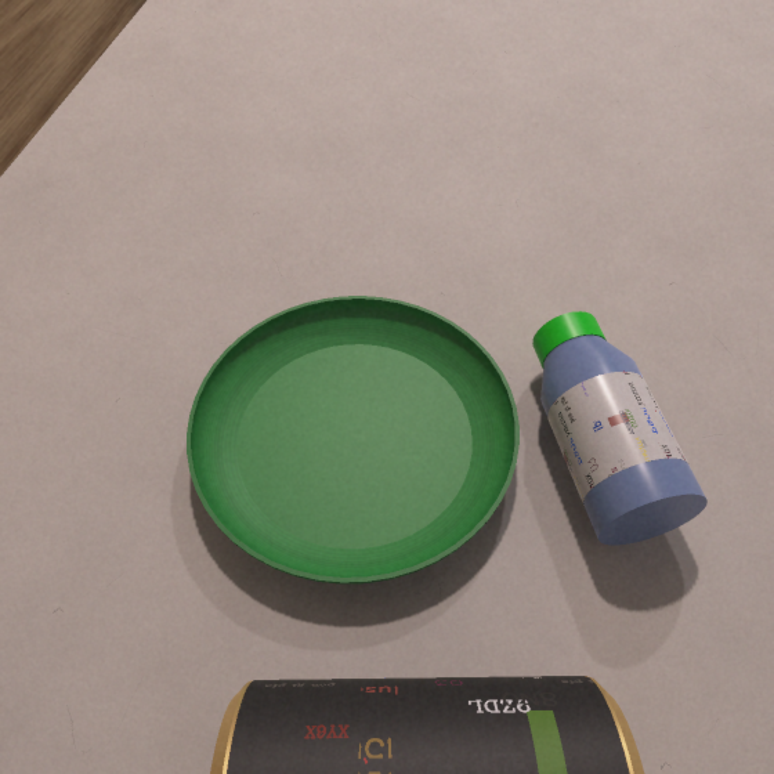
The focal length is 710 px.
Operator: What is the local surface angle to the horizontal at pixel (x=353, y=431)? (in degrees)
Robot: Approximately 0°
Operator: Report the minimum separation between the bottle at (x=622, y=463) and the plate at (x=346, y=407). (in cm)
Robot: Approximately 1.1 cm
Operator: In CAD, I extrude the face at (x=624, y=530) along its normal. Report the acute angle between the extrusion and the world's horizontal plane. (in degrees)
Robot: Approximately 0°
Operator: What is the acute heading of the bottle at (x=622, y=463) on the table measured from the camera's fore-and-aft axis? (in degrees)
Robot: Approximately 13°
